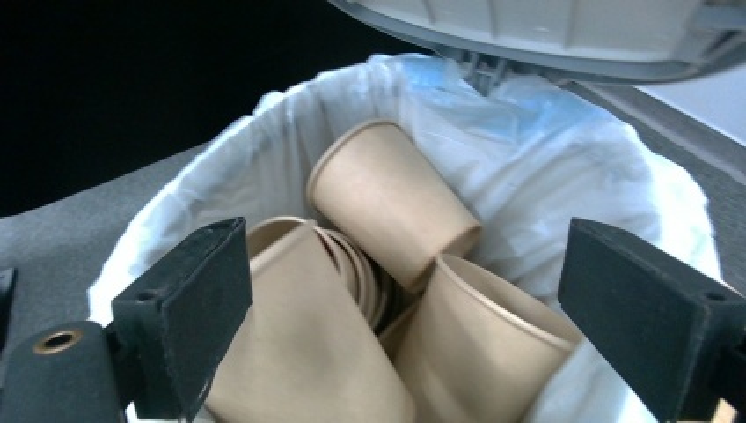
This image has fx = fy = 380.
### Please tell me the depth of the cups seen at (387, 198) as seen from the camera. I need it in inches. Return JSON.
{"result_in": 7.8}

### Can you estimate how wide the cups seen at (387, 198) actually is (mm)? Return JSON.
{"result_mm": 83}

